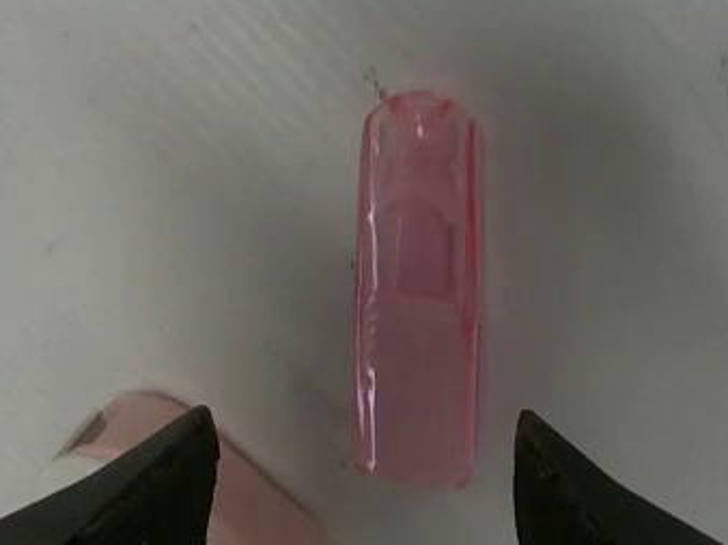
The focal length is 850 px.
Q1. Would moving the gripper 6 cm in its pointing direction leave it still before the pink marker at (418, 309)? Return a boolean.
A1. false

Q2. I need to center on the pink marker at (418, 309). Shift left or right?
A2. right

